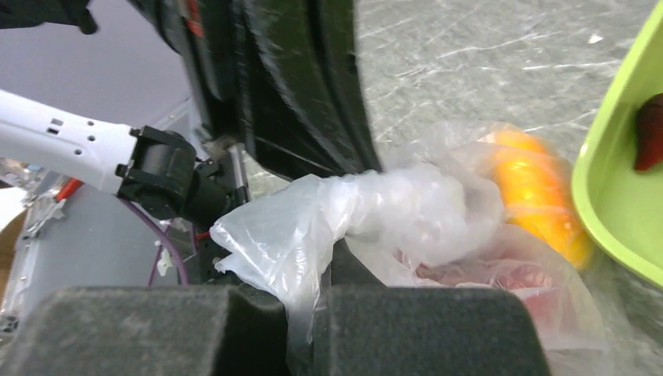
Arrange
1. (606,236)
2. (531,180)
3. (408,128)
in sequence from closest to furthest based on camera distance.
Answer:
(606,236) < (531,180) < (408,128)

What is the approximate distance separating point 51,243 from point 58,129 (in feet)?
1.605

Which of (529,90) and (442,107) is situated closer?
(529,90)

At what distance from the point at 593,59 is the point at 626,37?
3.6cm

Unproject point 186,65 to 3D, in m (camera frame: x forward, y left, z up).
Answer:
(0.140, 0.063, 0.050)

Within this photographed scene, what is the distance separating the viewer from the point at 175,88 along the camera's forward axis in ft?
2.104

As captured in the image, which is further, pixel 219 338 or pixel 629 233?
pixel 629 233

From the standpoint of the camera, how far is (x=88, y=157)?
32.9 centimetres

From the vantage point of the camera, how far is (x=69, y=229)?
0.658 metres

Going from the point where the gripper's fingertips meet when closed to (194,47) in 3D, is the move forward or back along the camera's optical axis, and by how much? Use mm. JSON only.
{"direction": "back", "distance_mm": 22}

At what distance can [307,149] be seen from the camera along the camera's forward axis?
165 mm

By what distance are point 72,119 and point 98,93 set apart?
0.331 m

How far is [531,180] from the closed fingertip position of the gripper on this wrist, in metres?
0.174

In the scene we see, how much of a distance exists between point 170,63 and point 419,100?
455 mm

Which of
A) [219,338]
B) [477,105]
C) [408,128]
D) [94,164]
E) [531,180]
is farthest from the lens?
[408,128]

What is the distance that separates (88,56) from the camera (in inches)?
21.56

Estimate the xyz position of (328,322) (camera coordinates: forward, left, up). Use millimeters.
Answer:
(32, 1, -13)

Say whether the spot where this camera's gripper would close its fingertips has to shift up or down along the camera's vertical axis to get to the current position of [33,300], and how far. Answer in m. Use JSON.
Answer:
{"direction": "down", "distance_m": 0.187}

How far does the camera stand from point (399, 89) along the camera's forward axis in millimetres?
434

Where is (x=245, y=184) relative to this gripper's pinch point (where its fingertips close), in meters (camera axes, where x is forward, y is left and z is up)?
(0.334, 0.126, 0.021)

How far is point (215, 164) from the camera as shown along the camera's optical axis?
1.675 ft

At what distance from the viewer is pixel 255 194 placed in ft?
1.536

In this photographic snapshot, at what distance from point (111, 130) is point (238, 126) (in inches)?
10.02

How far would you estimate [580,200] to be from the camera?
21.7 centimetres

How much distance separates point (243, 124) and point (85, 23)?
11.4cm

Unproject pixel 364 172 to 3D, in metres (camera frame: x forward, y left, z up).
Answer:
(0.154, -0.012, 0.006)

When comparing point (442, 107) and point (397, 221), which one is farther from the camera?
point (442, 107)
